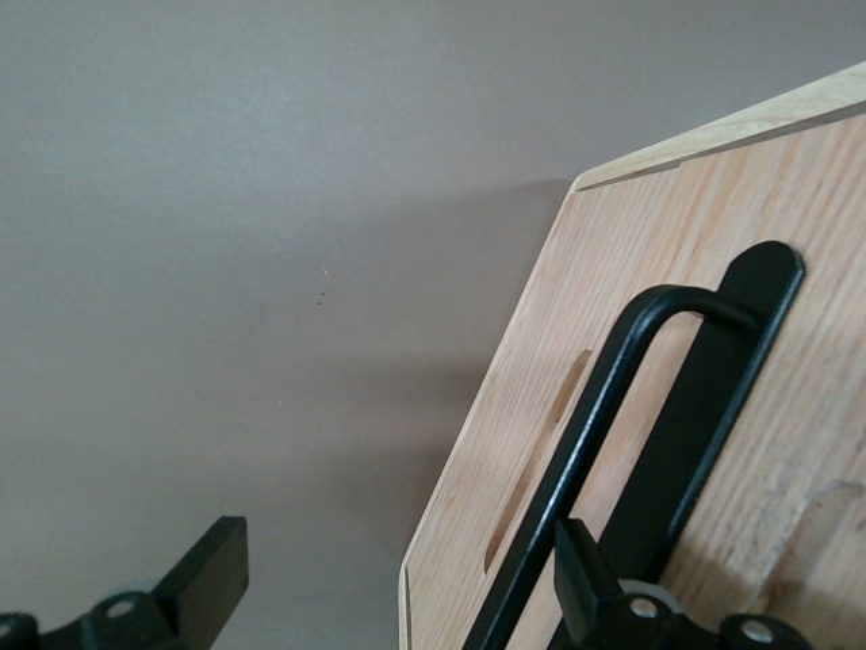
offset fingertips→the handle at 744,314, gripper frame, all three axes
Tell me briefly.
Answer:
Approximately 3.6 inches right, 2.4 inches up and 0.7 inches back.
